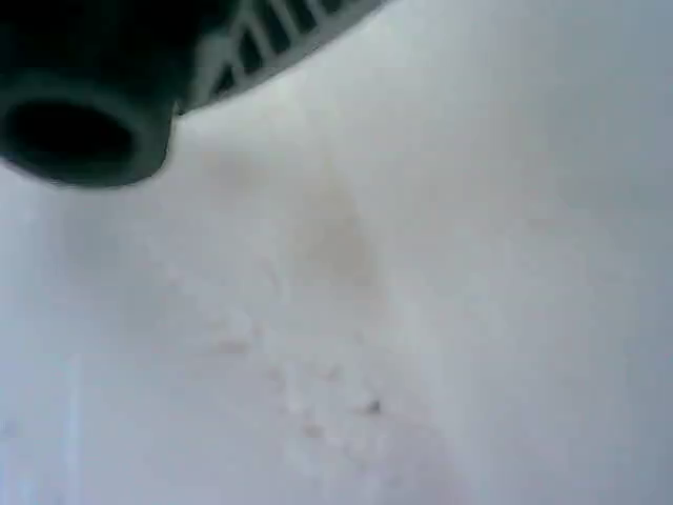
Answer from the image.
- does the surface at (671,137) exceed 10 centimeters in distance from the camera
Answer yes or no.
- Yes
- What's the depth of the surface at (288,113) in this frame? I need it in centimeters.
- Approximately 15.2 centimeters.
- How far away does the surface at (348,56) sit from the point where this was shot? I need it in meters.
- I'd estimate 0.144 meters.
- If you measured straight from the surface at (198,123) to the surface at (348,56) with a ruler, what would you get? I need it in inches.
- My estimate is 2.1 inches.
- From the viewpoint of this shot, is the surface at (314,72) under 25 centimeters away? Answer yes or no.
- Yes
